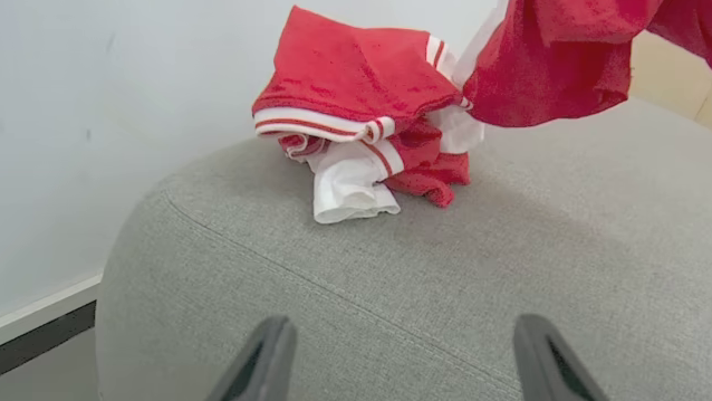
Prompt: Depth estimate for the point at (314, 322), please. Use m. Round it. Answer in a sentence.
Response: Looking through the camera, the point at (314, 322) is about 0.33 m away.

Prompt: How far apart, point to point, are the point at (217, 73) and the point at (7, 54) (m)? Round it. Answer in a sentence.
Response: A string stretched from the point at (217, 73) to the point at (7, 54) would measure 0.27 m.

Prompt: If I'm looking through this camera, how far away is the point at (413, 353) (m)? Round it. Answer in a sentence.
Response: The point at (413, 353) sits 0.31 m from the camera.

